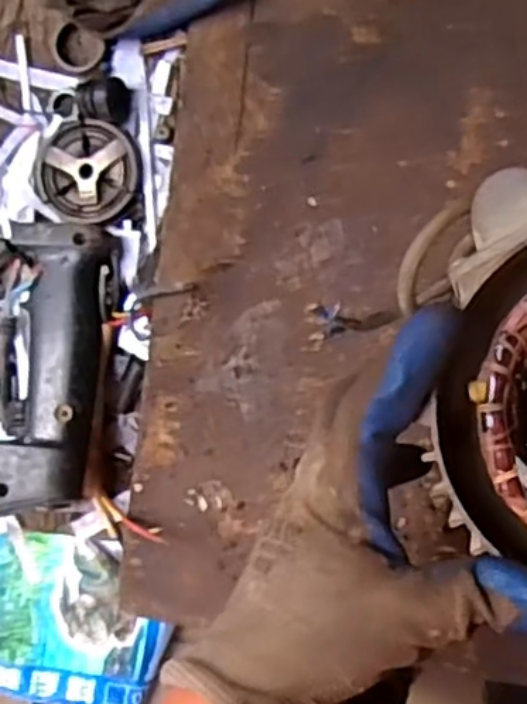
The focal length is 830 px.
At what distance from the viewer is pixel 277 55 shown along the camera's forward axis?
1.675 feet

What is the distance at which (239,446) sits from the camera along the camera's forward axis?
19.87 inches

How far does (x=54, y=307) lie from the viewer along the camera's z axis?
51.8 centimetres

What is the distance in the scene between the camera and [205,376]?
1.675 ft

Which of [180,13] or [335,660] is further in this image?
[180,13]

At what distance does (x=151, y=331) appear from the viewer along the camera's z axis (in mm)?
518

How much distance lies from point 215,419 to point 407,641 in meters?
0.236

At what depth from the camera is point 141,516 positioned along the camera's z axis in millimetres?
512

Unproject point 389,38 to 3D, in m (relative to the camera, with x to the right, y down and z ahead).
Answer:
(0.075, -0.185, 0.499)

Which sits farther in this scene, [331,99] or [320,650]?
[331,99]

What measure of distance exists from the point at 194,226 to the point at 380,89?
138 millimetres

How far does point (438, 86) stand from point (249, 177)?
0.124 metres

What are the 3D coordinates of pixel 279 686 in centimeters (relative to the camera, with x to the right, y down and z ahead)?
(0.6, 12.4, 30.2)

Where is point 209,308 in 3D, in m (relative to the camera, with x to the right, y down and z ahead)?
(-0.032, -0.026, 0.512)

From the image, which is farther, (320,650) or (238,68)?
(238,68)

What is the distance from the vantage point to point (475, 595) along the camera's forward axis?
11.46 inches

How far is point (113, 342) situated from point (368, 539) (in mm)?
261

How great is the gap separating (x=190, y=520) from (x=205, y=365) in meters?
0.095

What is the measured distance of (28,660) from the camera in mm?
1314

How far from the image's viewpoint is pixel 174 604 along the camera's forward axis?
1.650 ft

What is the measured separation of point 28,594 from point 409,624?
110.2cm
